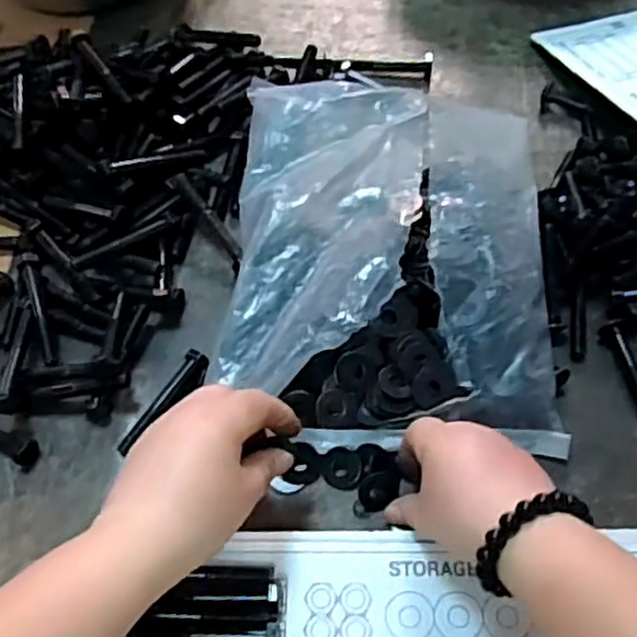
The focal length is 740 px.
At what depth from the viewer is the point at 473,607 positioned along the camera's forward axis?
371 millimetres

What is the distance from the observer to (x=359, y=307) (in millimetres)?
428

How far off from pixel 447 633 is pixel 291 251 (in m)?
0.246

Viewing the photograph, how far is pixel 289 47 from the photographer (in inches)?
26.74

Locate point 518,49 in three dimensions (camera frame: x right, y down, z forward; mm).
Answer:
(170, -219, 671)

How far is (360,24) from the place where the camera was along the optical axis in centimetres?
69.2

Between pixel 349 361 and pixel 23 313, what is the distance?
22.4cm

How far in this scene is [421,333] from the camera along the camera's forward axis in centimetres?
45.3

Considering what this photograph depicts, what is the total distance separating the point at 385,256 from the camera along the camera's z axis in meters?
0.444

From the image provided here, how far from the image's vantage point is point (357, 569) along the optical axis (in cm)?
38.6

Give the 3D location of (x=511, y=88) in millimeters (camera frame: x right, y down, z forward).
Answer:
(158, -180, 640)

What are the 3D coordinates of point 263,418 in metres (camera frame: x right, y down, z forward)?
(-0.027, 0.052, 0.363)

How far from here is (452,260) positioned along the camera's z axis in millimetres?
463

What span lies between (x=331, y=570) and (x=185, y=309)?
215mm

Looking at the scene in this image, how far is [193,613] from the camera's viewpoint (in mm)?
367
